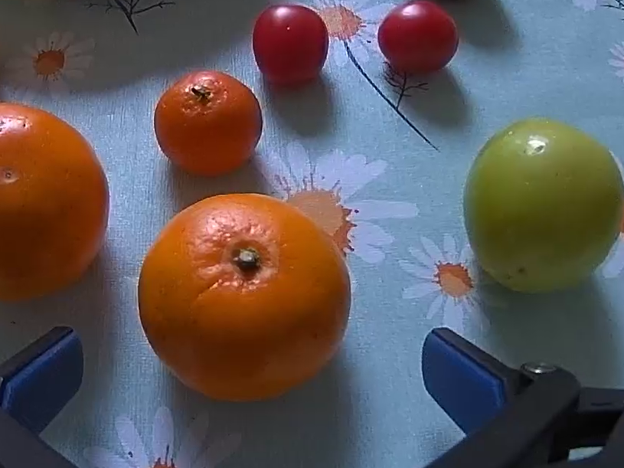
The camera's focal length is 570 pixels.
Moving sideways at a steady speed, the round orange located at column 208, row 120 would exit the picture slowest by heading which way, left or right?
Right
Should a centred tool travel away from or towards the left side of the frame to grab the round orange located at column 208, row 120?
Towards
